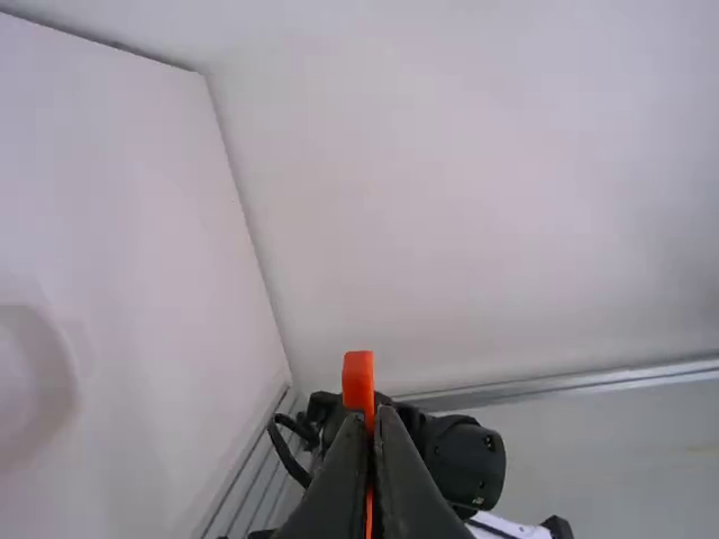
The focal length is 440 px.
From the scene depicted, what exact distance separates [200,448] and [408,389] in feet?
1.641

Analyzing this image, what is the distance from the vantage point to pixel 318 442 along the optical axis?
308 millimetres

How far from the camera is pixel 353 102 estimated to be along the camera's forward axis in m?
0.857

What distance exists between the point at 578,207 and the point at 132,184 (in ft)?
2.533

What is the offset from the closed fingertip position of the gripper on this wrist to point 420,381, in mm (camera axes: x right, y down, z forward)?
(118, 212, 913)

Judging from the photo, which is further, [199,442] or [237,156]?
[237,156]

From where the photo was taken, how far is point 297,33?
2.704 feet

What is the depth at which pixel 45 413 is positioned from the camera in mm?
410

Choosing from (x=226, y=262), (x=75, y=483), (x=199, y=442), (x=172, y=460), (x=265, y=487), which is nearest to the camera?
(x=75, y=483)

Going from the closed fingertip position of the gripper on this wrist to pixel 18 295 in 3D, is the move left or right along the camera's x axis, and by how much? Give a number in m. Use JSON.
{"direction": "left", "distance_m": 0.342}

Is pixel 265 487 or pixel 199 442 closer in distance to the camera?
pixel 199 442

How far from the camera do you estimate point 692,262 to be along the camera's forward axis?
0.840 metres

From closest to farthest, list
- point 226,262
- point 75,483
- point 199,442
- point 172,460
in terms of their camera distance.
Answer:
point 75,483 → point 172,460 → point 199,442 → point 226,262

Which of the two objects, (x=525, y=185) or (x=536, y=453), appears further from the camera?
(x=536, y=453)

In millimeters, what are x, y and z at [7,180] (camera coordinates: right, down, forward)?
(-361, -93, 433)

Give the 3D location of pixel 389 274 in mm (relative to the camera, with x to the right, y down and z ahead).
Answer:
(43, 2, 946)

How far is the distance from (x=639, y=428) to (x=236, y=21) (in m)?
1.109

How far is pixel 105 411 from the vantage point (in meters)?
0.497

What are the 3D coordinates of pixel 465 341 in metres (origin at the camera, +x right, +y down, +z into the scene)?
(0.212, 0.149, 0.963)

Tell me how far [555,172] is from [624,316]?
330 millimetres

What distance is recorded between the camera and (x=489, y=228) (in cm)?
88.3

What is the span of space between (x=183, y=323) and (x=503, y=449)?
532 millimetres

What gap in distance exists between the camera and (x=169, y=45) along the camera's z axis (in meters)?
0.717

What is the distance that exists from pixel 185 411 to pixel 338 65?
0.671 metres

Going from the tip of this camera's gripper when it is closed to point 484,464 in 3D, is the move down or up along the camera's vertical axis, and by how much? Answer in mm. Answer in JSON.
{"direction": "down", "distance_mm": 95}

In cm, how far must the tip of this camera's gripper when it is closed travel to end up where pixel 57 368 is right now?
44.0

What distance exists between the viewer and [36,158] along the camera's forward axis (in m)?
0.470
